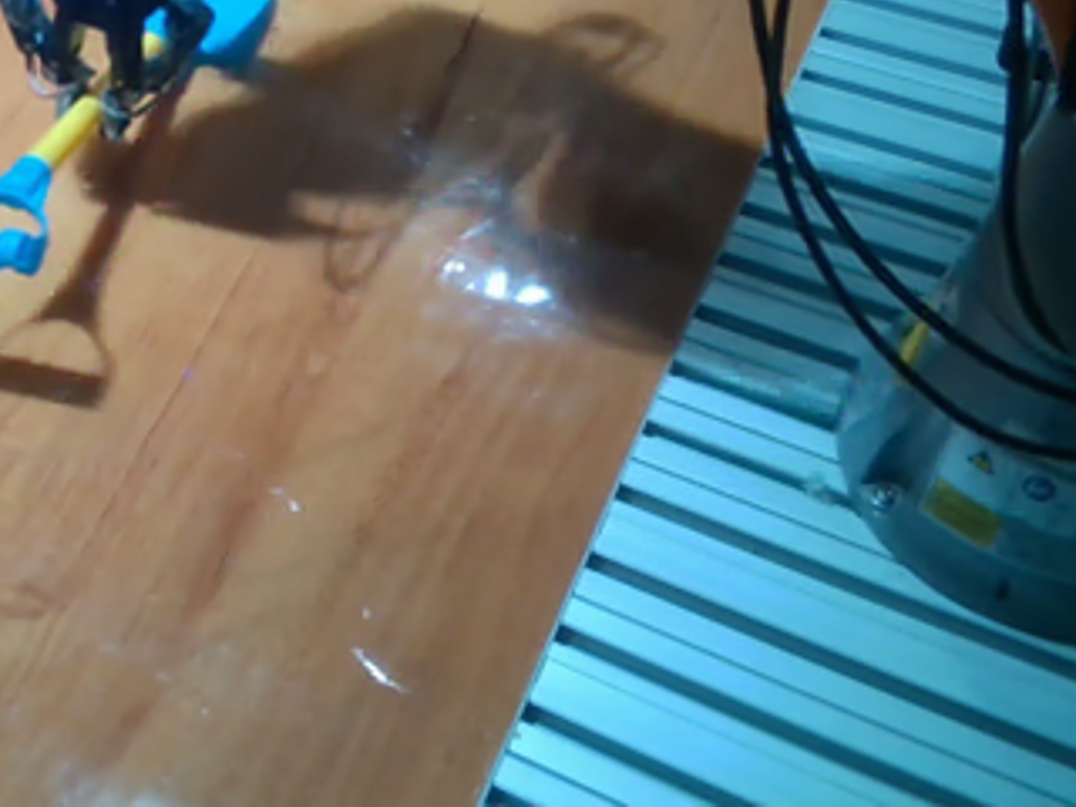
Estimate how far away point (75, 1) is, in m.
0.896
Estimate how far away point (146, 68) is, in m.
0.926
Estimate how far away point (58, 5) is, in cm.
90.2
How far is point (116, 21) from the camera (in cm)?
89.7
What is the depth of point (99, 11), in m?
0.904
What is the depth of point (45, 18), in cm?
94.1
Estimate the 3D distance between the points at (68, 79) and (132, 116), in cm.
4.4
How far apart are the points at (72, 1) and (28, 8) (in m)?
0.042
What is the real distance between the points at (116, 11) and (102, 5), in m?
0.009
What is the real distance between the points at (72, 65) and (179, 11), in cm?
8.8
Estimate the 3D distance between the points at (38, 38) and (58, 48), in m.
0.015
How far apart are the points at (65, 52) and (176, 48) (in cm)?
7.4
